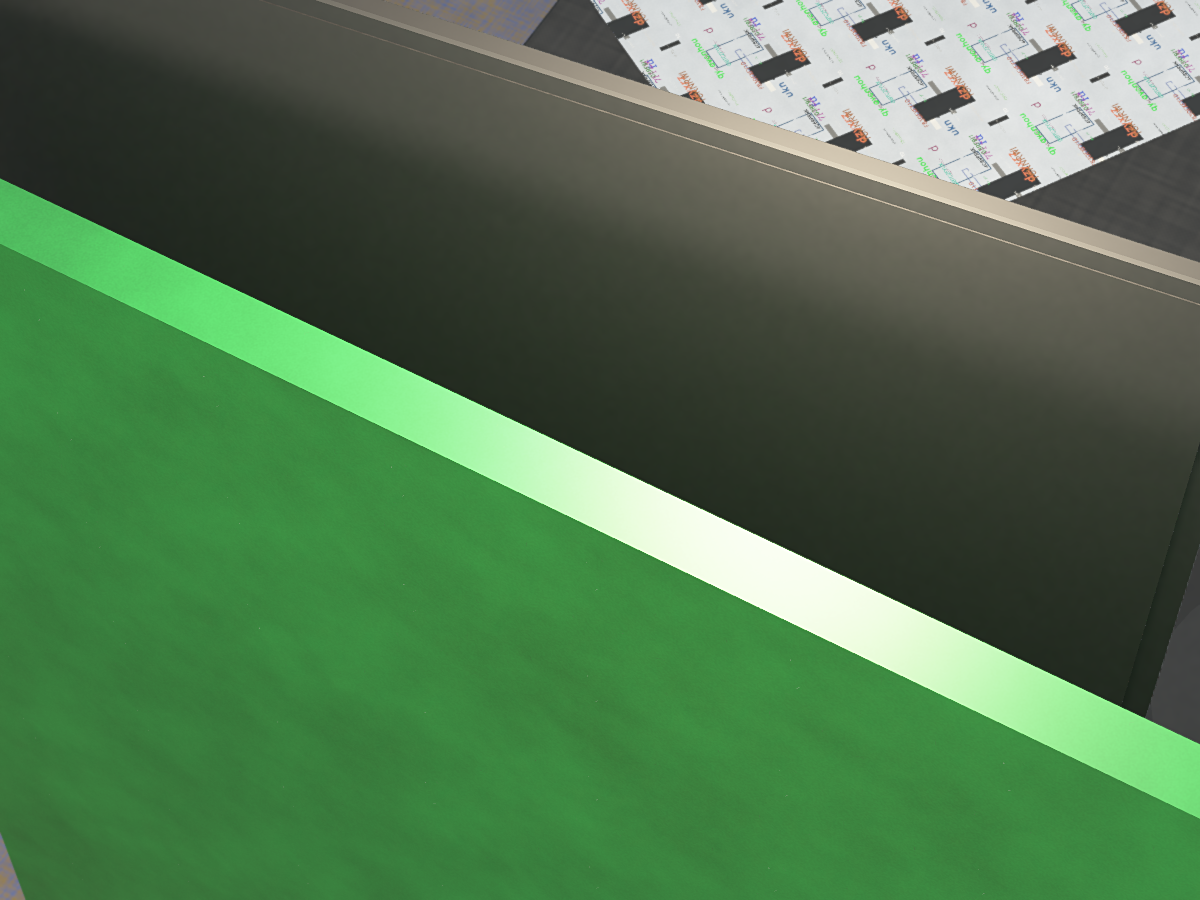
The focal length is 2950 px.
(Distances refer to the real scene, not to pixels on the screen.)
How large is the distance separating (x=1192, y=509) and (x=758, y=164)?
0.180 m

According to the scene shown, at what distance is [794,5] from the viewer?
1436mm

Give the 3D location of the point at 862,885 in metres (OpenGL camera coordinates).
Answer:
(0.079, -0.131, -0.890)

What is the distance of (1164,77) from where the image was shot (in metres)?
1.410

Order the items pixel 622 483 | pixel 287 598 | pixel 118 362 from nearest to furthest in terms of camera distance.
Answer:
pixel 622 483 < pixel 118 362 < pixel 287 598

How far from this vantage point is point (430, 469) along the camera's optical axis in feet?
2.733

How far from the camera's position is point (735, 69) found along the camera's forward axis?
4.637 feet

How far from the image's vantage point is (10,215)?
871mm

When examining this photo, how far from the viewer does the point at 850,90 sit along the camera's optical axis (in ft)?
4.612

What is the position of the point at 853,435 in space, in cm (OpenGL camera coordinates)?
(8.3, 0.5, -96.6)

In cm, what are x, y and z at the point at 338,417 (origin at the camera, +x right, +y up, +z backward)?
(-7.4, 0.9, -83.8)

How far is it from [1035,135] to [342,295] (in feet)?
1.570

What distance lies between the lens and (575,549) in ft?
2.704

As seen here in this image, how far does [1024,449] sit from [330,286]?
25.1 cm

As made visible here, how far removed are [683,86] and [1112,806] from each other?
69.0 centimetres

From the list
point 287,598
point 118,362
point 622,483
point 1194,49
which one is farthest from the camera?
point 1194,49

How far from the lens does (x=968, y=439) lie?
3.091 feet

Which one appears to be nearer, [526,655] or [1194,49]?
[526,655]

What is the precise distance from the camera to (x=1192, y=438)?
2.936ft

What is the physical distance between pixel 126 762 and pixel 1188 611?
1.458 feet

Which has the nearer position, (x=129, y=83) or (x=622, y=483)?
(x=622, y=483)

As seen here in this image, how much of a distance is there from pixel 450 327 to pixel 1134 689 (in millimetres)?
267
